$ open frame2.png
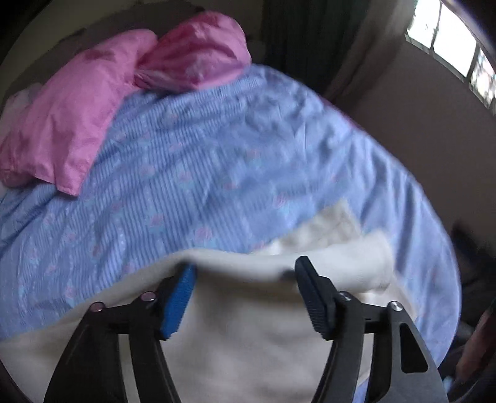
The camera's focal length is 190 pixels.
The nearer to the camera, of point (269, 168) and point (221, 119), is point (269, 168).
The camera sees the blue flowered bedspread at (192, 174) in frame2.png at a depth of 0.250 meters.
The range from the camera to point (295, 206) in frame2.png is 0.241 meters.
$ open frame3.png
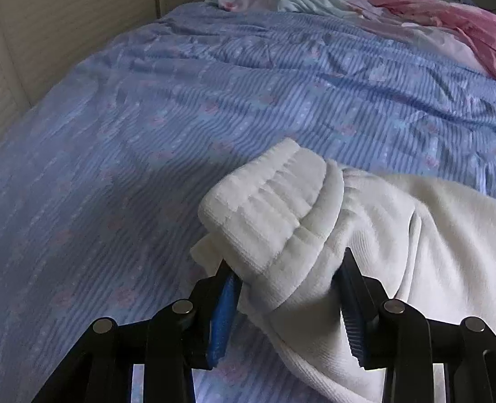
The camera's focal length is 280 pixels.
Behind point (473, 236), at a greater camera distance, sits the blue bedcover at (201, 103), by 0.147 meters.
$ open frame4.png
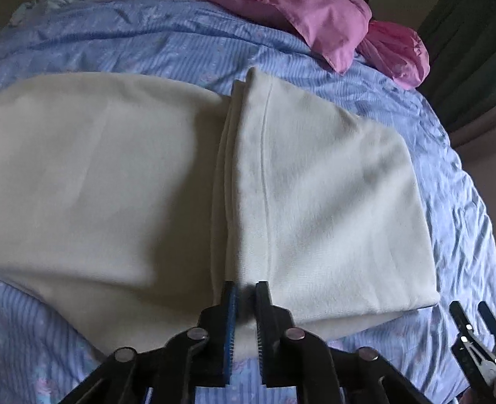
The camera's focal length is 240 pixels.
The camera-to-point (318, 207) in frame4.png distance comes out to 0.186 meters.
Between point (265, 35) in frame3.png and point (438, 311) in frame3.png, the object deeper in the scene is point (265, 35) in frame3.png.
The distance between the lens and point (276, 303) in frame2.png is 0.172 meters.
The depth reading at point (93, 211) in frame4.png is 0.147 meters.
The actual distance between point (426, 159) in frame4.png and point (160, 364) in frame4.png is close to 0.547 meters.
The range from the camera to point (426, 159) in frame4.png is 0.394 meters.
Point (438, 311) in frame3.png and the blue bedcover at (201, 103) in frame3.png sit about 0.320 meters from each other.
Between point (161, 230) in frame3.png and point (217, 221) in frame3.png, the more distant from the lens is point (161, 230) in frame3.png.
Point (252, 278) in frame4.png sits 0.132 meters from the camera.
